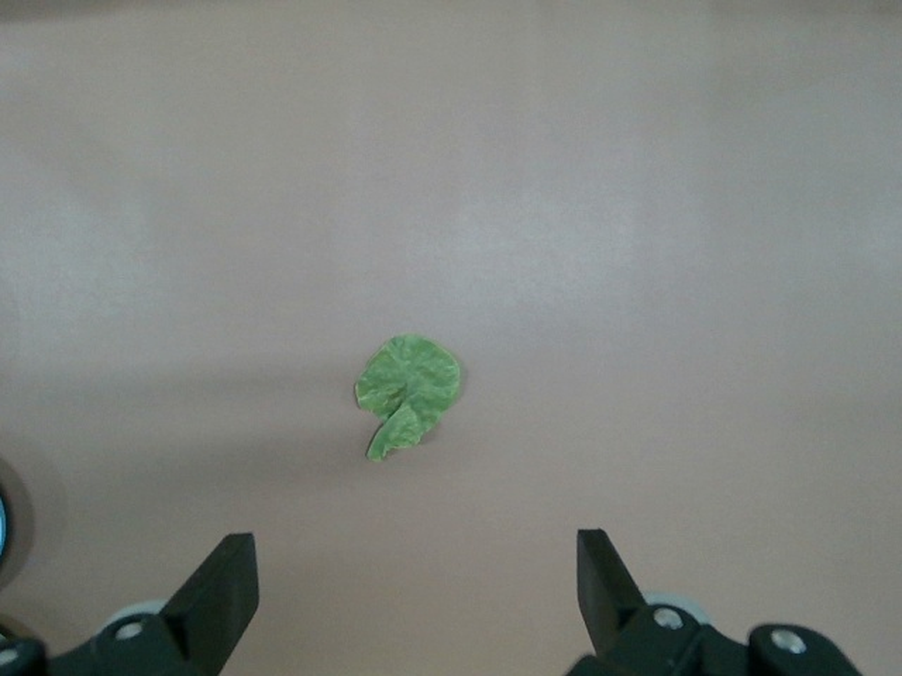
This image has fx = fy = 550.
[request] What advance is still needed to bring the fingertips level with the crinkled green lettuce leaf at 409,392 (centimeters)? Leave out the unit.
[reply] 43.9
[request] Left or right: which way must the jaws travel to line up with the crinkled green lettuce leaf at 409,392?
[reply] left
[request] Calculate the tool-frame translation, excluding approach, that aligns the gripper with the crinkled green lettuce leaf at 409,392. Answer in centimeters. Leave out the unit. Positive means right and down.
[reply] (-3.5, 4.9)
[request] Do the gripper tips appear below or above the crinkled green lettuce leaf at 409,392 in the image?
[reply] below
